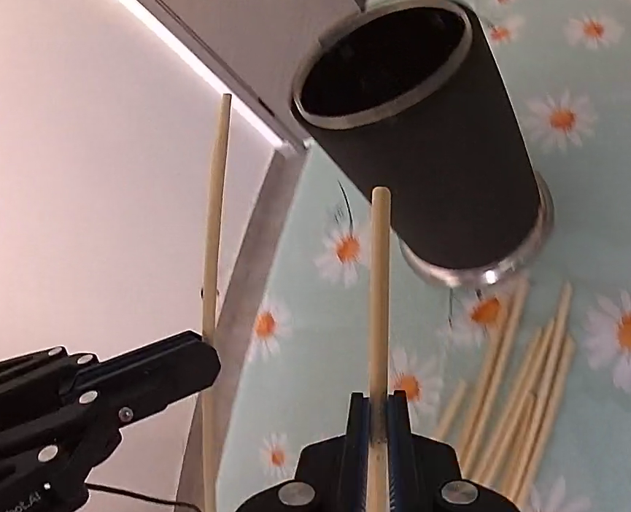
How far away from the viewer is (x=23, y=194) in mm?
1121

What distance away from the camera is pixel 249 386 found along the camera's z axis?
14.59 inches

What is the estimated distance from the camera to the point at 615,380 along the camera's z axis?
0.693 feet

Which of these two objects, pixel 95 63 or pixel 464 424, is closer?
pixel 464 424

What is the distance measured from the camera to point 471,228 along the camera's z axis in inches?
9.89

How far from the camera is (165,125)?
152.4 centimetres

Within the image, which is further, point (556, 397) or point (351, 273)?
point (351, 273)

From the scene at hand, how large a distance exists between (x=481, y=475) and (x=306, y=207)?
28.8 cm

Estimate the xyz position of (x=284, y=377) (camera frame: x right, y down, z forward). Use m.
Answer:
(-0.027, 0.097, 0.353)

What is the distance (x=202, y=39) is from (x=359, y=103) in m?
1.475

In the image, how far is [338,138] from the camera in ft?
0.671

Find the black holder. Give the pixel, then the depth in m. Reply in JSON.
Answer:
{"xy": [422, 134], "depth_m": 0.190}

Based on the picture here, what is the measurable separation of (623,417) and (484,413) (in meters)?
0.087

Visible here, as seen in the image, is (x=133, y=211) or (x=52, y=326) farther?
(x=133, y=211)

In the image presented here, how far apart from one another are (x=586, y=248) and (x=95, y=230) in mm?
1389

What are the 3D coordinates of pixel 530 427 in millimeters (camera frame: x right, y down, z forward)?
(125, 100, 227)

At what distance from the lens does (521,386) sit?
0.243 m

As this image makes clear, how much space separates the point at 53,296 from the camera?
120.4 cm
